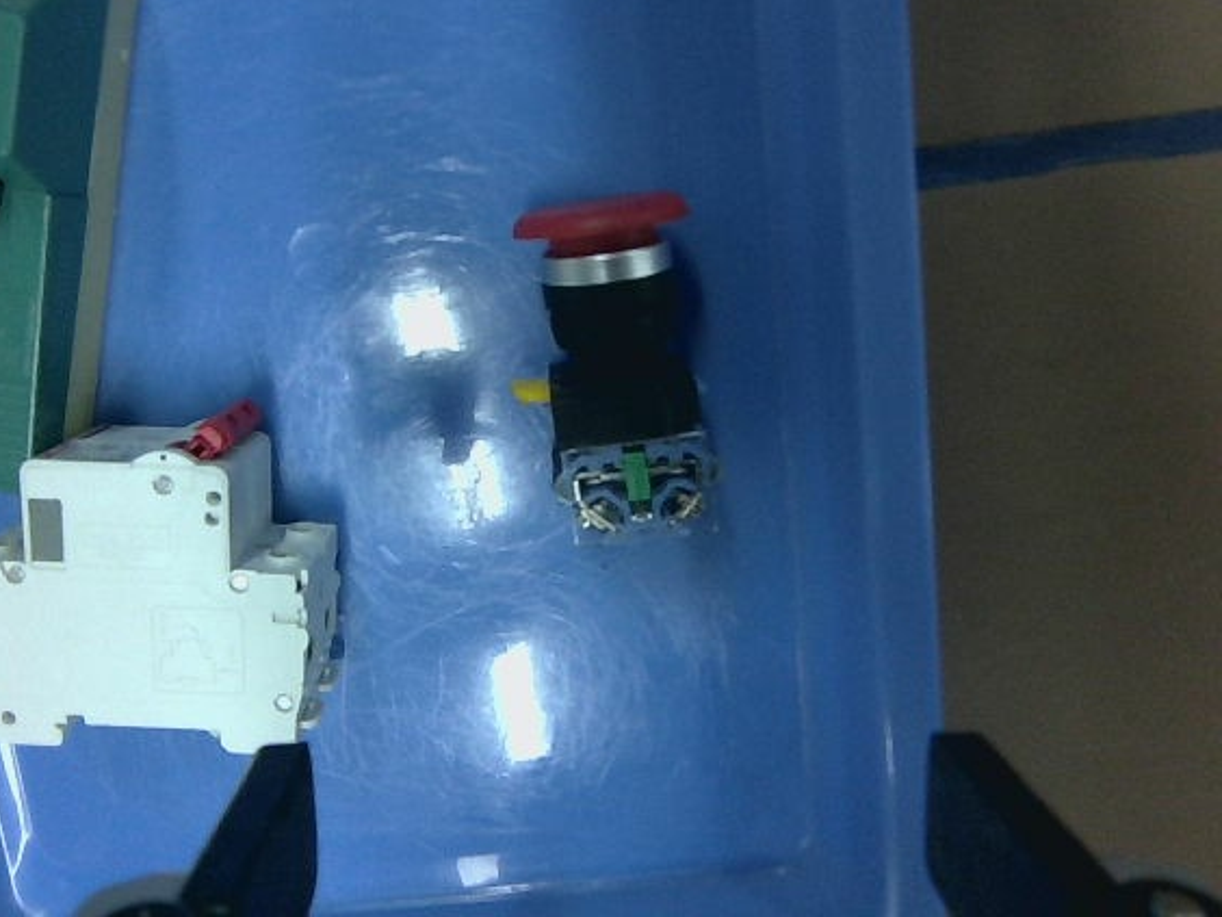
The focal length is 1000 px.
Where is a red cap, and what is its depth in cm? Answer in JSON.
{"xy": [612, 224], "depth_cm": 20.8}
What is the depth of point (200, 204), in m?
0.239
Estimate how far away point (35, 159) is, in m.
0.203
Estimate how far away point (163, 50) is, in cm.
23.3
